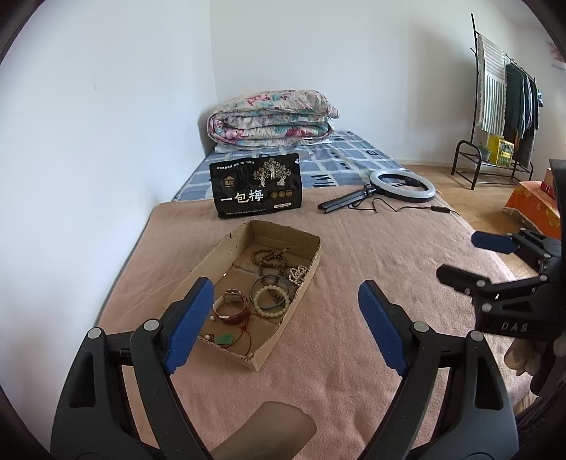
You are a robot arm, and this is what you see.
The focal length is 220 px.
For the black snack bag near x=256, y=186, is its width over 35 cm?
=> no
What is the distance between the black snack bag near x=256, y=186 and the shallow cardboard box near x=279, y=237, measured point to point? Reply in plain English.
=> Somewhere around 17.8 cm.
Report the depth value at the red-brown strap near x=232, y=306. Reply in plain English.
=> The red-brown strap near x=232, y=306 sits about 34.4 cm away.
Which object lies further away from the lens, the folded floral quilt near x=272, y=119 or the pink blanket near x=354, y=354? Reply in plain English.
=> The folded floral quilt, I'd say.
For this image, determine the depth of the shallow cardboard box near x=279, y=237. Reply in plain English.
=> Close to 44.9 cm.
